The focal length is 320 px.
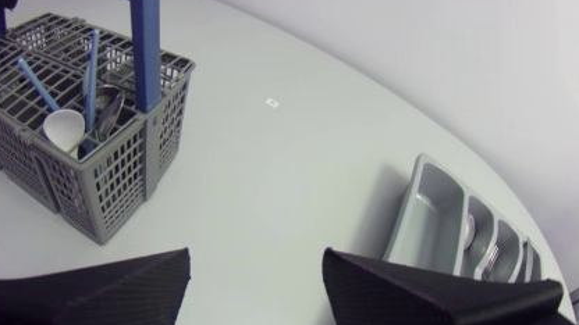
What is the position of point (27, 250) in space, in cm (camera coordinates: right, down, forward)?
(-23.6, 7.9, 20.5)

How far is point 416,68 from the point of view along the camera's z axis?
60.2cm

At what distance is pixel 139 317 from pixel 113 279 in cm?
1.6

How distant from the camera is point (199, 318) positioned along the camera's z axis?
23.4cm

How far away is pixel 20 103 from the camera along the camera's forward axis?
0.17 m

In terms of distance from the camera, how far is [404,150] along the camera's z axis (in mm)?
503

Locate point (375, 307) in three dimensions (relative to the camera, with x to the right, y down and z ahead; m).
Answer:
(0.023, 0.038, 0.075)

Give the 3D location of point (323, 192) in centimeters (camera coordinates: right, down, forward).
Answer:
(4.1, 3.6, 37.9)

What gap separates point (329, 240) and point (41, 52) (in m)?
0.35

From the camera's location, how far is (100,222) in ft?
0.71

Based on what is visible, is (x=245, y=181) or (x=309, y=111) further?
(x=309, y=111)

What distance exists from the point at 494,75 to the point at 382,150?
0.32 meters

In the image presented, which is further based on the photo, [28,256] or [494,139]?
[494,139]

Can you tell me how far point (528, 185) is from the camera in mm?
601

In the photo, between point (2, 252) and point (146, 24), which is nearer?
point (146, 24)

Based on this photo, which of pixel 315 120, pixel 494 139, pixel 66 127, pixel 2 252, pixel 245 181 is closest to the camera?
pixel 66 127

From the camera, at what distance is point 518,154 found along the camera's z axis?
581 mm

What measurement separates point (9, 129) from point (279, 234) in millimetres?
269

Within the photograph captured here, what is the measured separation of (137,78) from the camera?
18.5 cm

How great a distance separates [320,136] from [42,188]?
1.161 ft

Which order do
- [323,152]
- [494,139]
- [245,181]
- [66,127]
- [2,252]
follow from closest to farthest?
[66,127] < [2,252] < [245,181] < [323,152] < [494,139]

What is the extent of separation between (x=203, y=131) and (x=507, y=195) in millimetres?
608

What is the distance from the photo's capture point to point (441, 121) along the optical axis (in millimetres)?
638
